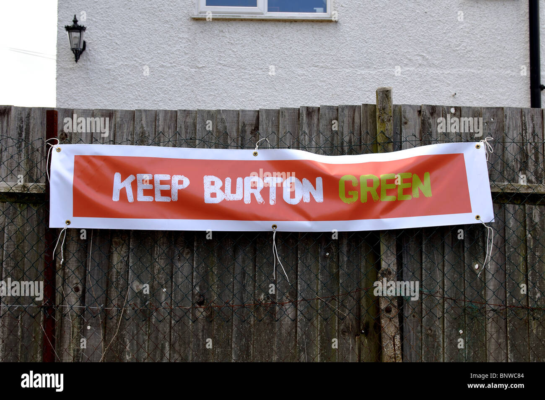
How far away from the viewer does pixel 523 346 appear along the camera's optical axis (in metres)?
3.22

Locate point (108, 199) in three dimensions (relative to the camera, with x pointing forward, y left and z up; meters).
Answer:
(3.11, 1.21, 0.00)

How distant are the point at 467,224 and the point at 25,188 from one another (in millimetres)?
3399

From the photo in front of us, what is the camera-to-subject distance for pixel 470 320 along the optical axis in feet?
10.5

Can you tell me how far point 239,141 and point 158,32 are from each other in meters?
2.85

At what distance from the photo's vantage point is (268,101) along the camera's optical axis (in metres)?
5.31

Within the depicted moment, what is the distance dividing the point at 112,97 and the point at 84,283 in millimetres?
2900

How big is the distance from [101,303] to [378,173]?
2305mm

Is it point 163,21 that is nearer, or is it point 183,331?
point 183,331

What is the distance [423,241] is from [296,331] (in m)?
1.20

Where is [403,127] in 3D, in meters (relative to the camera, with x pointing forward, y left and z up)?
(3.34, -1.04, 0.58)

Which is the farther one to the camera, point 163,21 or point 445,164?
point 163,21

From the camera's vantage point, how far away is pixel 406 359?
3.19m

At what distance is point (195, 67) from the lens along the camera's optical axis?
5.31m

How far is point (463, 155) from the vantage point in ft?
10.5

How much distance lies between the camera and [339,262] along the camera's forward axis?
324cm

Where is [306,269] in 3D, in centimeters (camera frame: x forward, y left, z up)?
(323, -26, -53)

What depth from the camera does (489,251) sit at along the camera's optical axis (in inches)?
128

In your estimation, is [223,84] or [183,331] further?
[223,84]

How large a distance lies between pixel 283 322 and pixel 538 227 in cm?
212

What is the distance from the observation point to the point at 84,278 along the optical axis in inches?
126
